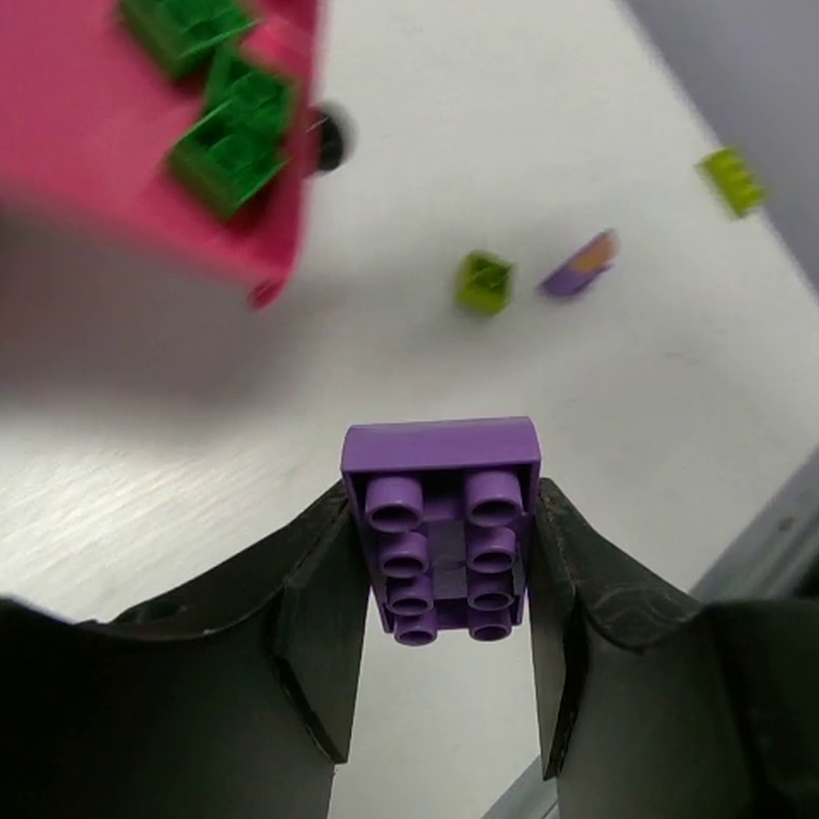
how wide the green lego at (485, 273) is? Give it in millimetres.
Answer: 34 mm.
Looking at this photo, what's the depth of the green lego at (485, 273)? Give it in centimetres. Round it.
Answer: 45 cm.
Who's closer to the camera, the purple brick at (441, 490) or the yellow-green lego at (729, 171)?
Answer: The purple brick.
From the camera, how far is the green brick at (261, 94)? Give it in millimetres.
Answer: 277 mm.
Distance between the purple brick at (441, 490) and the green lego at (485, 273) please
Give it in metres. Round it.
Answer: 0.34 m.
